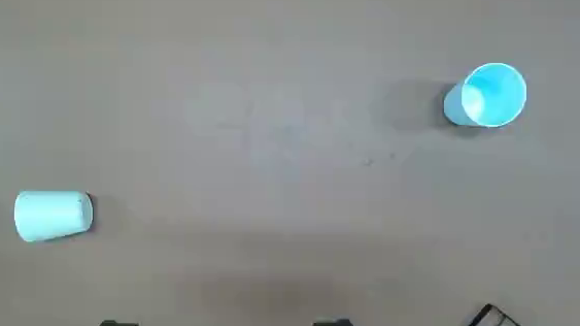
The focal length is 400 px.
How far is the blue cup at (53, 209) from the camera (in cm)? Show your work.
True size: about 6.5 cm
Endpoints: (53, 191), (53, 237)
Size in the image = 237 - 191 = 46 px
Distance = focal length * true size / size in the image = 400 * 6.5 / 46 = 56.5 cm
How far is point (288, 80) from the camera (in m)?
0.568
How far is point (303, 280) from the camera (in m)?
0.595
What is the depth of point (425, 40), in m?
0.554
